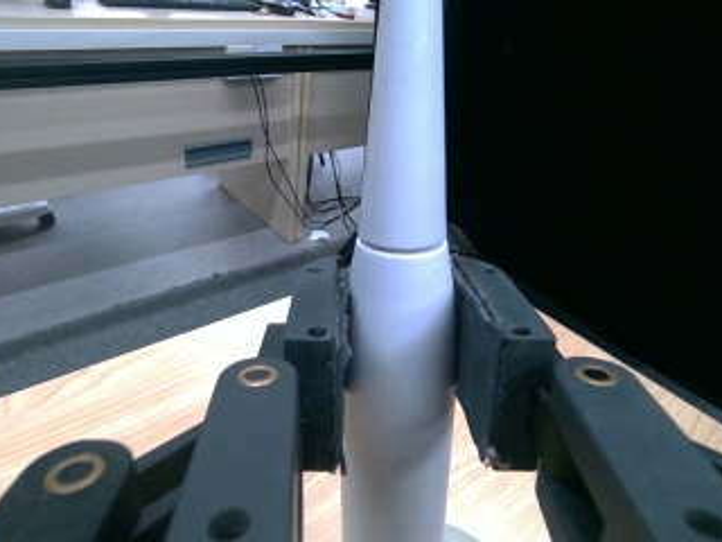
Give the pixel coordinates of the toothbrush. It may not be in the frame, in which case answer "none".
Answer:
(404, 339)
